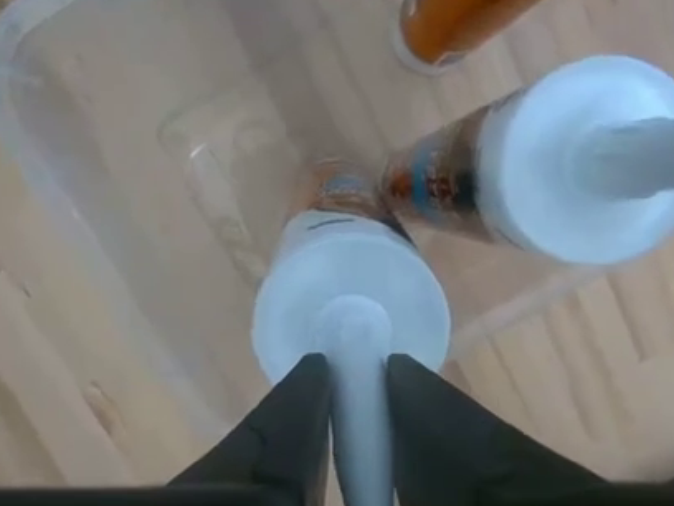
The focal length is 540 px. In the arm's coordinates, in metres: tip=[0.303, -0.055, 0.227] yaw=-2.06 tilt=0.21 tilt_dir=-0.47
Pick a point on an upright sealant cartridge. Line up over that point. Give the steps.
Upright sealant cartridge: pixel (349, 321)
Going straight down, the gripper lands at: (359, 375)
Gap right in the image ~ -0.002 m
Gap up in the image ~ 0.009 m
Image right, in the arm's axes = (cos(yaw), sin(yaw)) = (cos(-2.06), sin(-2.06)) = (-0.470, -0.883)
Image up, in the arm's axes = (-sin(yaw), cos(yaw)) = (0.883, -0.470)
Move = gap right * image right + gap up * image up = -0.002 * (-0.470, -0.883) + 0.009 * (0.883, -0.470) = (0.009, -0.002) m
Goal = tip + move = (0.303, -0.055) + (0.009, -0.002) = (0.312, -0.057) m
Length of the move = sqrt(0.009**2 + (-0.002)**2) = 0.009 m
Lined up already (within 0.02 m)? 0.009 < 0.02, so yes
